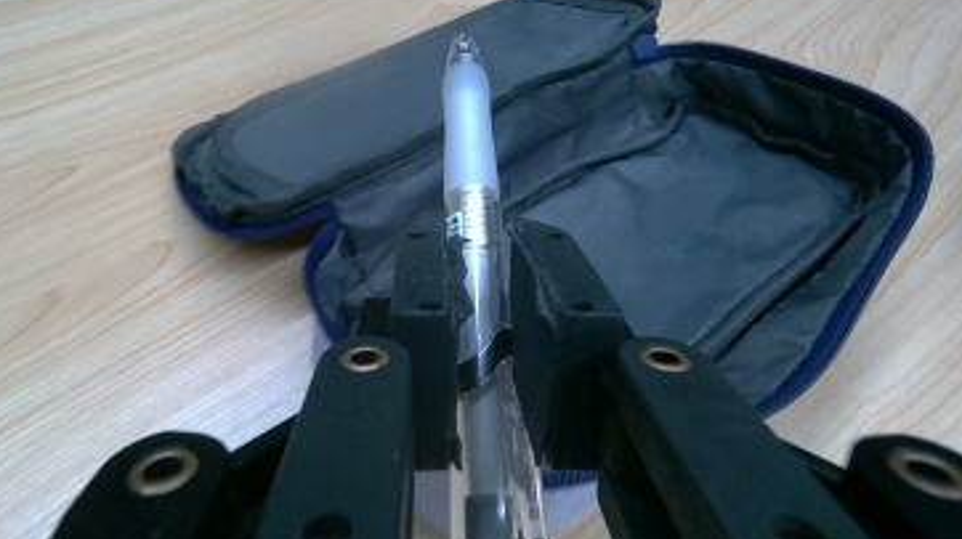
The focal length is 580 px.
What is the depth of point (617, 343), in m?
0.077
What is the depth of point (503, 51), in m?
0.254
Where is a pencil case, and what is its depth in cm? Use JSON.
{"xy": [729, 171], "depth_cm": 24.4}
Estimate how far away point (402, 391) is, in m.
0.066
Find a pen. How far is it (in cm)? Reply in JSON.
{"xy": [495, 481], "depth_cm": 8.2}
